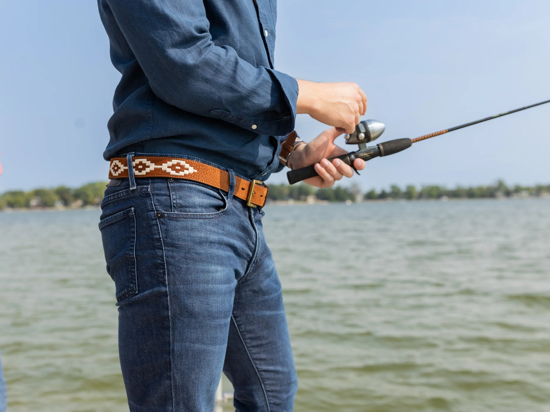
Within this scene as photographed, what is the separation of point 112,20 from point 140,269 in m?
0.57

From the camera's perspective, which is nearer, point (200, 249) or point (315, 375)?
point (200, 249)

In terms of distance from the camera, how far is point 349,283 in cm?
998

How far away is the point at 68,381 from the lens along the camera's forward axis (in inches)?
179

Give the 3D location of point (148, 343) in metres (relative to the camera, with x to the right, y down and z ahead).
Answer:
(-0.27, 0.30, 1.13)

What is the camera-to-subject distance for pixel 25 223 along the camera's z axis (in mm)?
49173

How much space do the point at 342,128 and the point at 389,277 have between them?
961 centimetres

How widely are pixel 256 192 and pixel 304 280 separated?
9.13 meters

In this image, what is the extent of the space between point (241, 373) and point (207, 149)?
2.32 ft

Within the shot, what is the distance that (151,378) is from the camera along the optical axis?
1.14 meters

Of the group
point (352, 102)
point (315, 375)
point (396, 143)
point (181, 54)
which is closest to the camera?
point (181, 54)

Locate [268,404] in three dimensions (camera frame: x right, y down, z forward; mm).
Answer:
(-20, 583, 1550)

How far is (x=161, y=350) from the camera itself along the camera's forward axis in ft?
3.71

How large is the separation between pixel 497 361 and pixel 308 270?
22.9ft

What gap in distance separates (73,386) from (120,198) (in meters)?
3.88

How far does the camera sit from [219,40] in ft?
3.96

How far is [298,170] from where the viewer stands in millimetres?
1626

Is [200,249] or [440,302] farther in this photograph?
[440,302]

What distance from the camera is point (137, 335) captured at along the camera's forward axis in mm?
1143

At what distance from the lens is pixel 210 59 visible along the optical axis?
111 centimetres

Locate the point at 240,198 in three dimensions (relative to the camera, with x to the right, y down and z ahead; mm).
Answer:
(-84, -19, 1275)

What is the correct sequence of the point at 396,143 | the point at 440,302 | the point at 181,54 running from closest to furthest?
the point at 181,54
the point at 396,143
the point at 440,302
